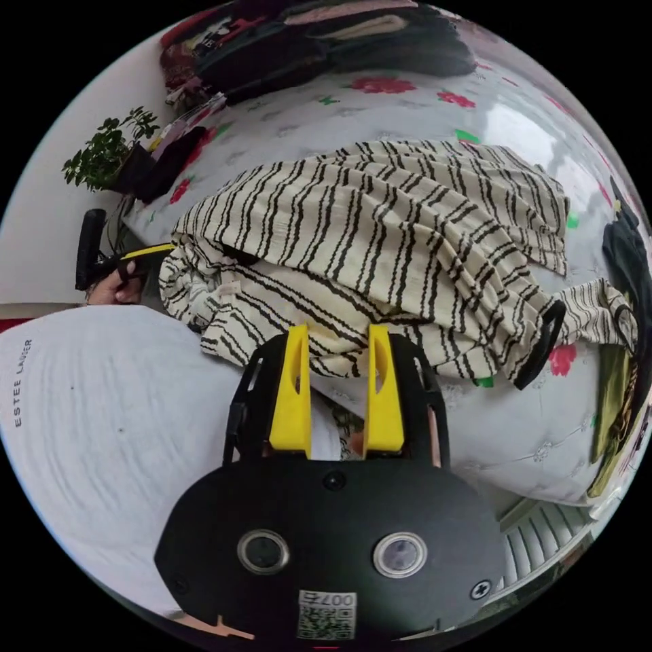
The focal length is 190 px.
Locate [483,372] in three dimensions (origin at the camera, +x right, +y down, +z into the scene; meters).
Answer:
(0.103, 0.026, 0.099)

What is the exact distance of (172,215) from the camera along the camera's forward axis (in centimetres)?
25.6

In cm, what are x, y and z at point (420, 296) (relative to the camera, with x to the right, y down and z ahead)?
(6.2, -2.4, 11.6)

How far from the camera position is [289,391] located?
78 millimetres

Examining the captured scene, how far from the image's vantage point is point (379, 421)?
0.212 ft

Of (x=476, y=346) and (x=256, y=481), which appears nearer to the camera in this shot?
(x=256, y=481)

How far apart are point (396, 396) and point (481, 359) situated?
81 mm

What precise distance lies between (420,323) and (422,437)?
80 mm

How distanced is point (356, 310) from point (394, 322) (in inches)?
1.05

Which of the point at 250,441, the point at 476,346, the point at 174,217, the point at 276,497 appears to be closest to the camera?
the point at 276,497

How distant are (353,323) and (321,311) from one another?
24 mm

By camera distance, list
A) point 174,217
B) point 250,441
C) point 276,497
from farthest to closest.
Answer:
point 174,217, point 250,441, point 276,497

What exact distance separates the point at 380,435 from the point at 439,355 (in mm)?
77

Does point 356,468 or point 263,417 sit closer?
point 356,468

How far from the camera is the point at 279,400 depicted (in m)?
0.074

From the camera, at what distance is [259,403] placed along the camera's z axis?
0.239ft

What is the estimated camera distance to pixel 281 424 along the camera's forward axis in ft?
0.216

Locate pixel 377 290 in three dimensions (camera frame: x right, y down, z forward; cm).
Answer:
(3.3, -2.9, 12.3)

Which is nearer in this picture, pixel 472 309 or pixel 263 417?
pixel 263 417

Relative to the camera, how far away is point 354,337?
4.94 inches

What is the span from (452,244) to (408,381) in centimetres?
10.2

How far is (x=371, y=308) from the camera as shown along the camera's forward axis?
12.7 cm

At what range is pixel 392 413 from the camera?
67mm
